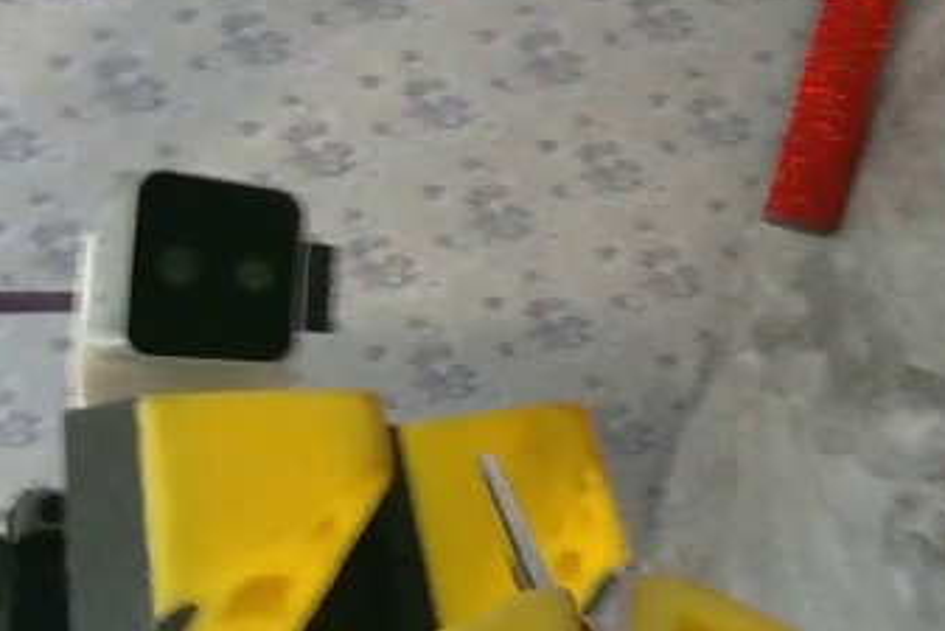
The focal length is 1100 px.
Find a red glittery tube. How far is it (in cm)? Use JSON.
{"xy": [851, 40], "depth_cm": 57.7}
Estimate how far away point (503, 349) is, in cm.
76.0
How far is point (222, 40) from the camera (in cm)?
73.9
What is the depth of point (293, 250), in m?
0.262
